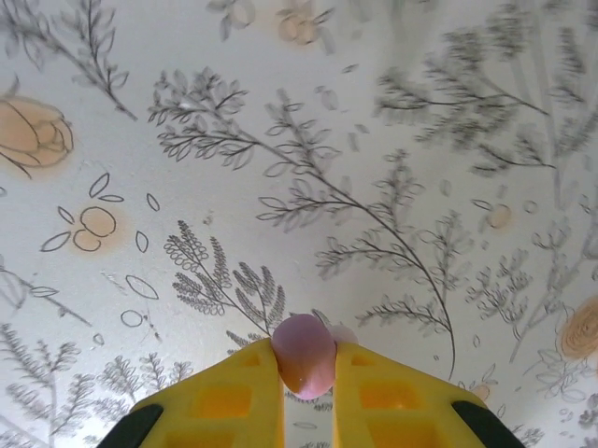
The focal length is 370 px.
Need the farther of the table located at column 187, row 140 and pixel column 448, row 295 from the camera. pixel column 448, row 295
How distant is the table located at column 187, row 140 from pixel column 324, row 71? 4.0 cm
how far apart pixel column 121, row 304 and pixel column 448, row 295 11.6 cm
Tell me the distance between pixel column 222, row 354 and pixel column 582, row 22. 15.5 cm
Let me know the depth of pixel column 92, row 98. 8.5 cm
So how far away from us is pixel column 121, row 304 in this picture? 10.7 cm
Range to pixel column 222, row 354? 12.3 cm
